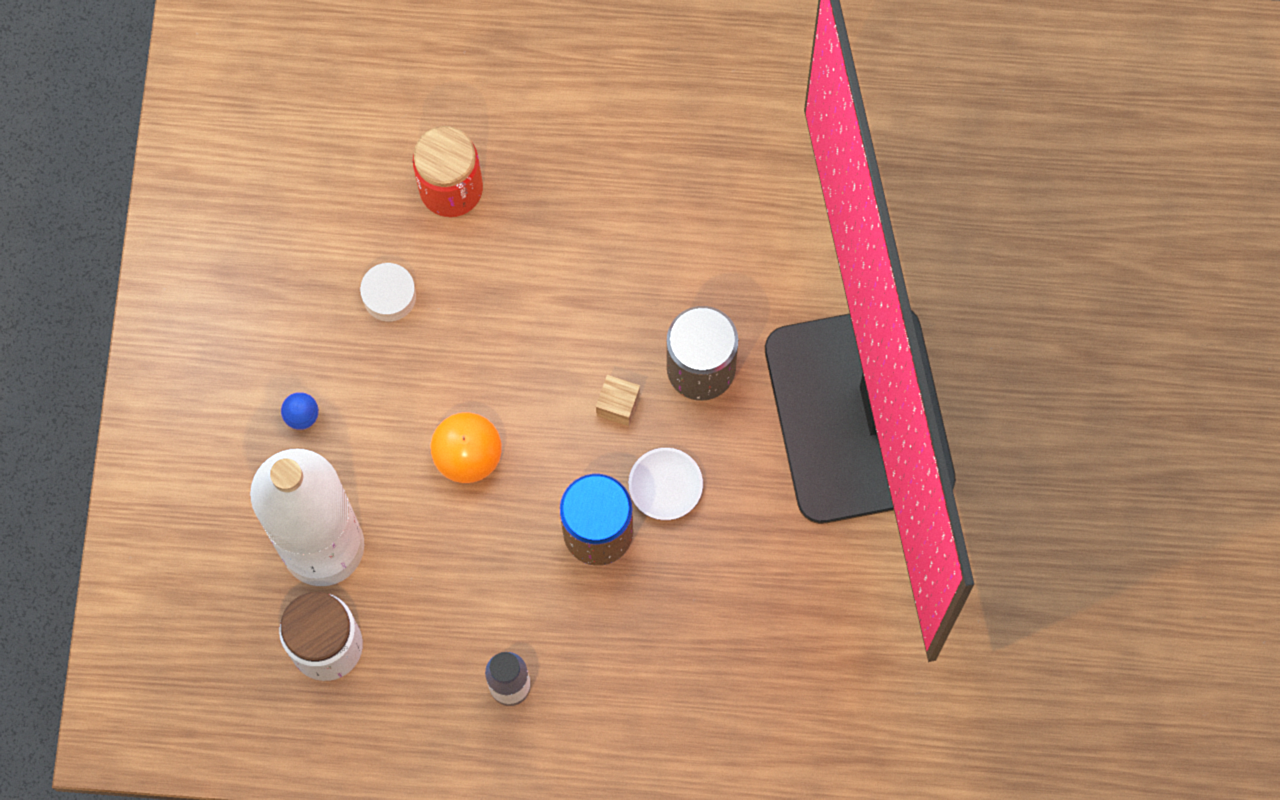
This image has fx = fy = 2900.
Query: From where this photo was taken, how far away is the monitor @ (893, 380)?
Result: I'd estimate 8.9 ft.
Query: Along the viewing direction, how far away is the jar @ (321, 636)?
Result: Maybe 9.5 ft.
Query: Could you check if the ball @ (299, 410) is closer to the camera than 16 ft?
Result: yes
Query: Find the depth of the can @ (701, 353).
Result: It's 9.8 ft away.
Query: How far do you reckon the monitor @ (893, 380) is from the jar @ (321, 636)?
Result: They're about 2.1 ft apart.
